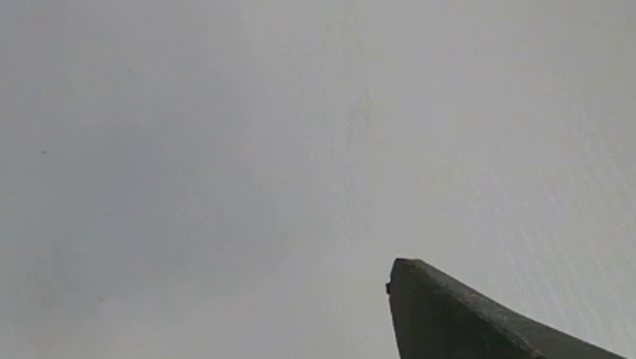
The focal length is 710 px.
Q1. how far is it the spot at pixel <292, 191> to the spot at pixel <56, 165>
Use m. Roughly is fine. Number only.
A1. 0.09

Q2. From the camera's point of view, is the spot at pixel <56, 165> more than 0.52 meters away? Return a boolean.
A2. false

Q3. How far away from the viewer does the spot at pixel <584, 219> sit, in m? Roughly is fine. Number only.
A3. 0.26

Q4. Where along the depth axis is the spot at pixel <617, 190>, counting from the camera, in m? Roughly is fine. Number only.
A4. 0.26

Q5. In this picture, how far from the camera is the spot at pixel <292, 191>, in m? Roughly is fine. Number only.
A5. 0.26

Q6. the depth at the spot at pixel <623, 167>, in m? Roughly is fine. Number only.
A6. 0.26

